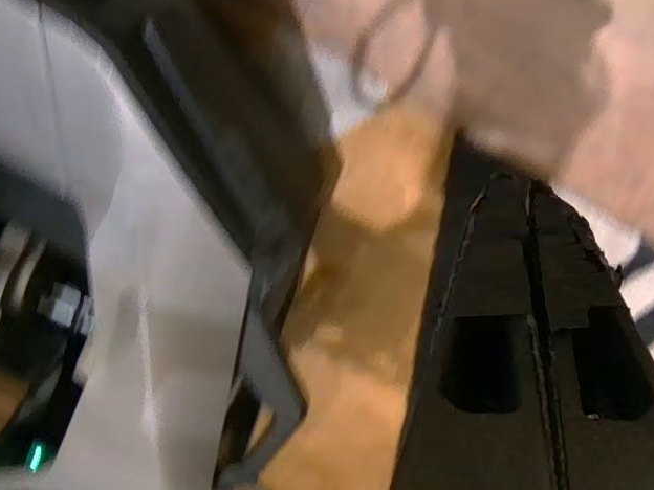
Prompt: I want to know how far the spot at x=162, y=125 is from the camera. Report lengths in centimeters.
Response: around 32.5 cm

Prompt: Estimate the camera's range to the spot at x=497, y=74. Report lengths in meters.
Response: around 0.516 m

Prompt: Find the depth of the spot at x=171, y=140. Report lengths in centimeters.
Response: around 32.6 cm

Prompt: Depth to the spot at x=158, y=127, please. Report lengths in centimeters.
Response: around 32.3 cm

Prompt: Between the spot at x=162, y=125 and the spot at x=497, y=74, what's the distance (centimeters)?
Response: around 29.1 cm

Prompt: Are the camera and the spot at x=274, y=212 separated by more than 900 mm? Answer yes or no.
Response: no

